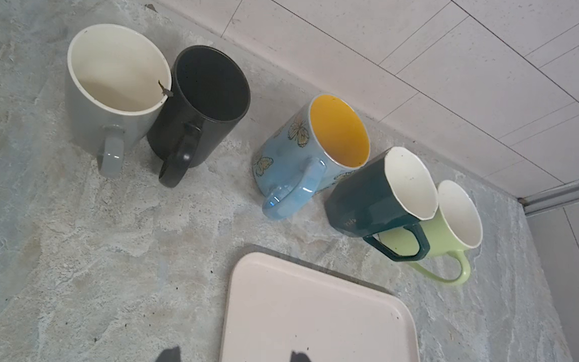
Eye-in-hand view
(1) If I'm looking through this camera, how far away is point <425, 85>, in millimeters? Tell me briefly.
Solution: The camera is separated from point <425, 85> by 605 millimeters.
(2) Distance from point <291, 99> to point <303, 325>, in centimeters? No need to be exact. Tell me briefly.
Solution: The real-world distance between point <303, 325> and point <291, 99> is approximately 30 centimeters.
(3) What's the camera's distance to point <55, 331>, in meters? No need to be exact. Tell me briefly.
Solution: In this image, the depth of point <55, 331> is roughly 0.24 meters.
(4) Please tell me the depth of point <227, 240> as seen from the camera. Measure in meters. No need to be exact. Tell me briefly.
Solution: Point <227, 240> lies at roughly 0.37 meters from the camera.
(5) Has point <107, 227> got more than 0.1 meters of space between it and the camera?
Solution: Yes.
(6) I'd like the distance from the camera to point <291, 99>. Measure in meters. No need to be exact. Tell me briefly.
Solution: The distance from the camera to point <291, 99> is 0.52 meters.
